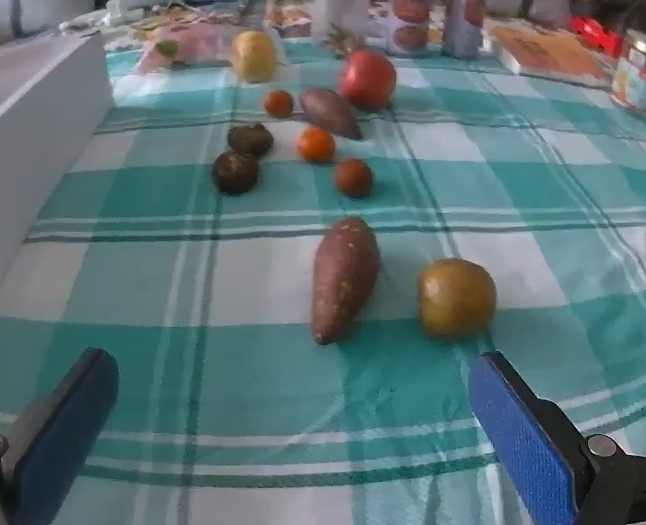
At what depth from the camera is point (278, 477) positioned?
187mm

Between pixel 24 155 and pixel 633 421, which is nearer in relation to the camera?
pixel 633 421

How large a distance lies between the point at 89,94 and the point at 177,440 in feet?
1.206

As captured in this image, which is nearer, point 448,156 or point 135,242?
point 135,242

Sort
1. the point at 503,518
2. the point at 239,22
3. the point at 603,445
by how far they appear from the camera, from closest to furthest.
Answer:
the point at 603,445 < the point at 503,518 < the point at 239,22

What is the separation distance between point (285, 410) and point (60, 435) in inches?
5.85

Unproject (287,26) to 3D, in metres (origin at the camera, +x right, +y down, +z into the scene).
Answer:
(-0.078, -0.573, 0.928)

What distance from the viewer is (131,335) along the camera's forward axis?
24.0 centimetres

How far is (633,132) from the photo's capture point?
0.473 metres

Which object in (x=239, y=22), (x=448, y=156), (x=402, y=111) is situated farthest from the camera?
(x=239, y=22)

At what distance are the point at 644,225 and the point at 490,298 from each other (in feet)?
0.831

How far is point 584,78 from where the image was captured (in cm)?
57.3

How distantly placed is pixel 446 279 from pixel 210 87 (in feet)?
1.318

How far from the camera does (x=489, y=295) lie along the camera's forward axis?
0.734 feet

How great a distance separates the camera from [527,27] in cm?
116.6

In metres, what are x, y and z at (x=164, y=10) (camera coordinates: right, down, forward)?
(-0.480, -0.778, 1.096)

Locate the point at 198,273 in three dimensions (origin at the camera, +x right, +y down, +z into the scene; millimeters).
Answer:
(-83, 8, 277)

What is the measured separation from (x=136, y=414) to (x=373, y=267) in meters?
0.158

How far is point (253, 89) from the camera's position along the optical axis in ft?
1.578

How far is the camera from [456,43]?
58.7 cm

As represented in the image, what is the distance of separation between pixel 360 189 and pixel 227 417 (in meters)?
0.199

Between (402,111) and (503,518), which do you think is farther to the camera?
(402,111)

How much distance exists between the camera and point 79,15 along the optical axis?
42.61 inches
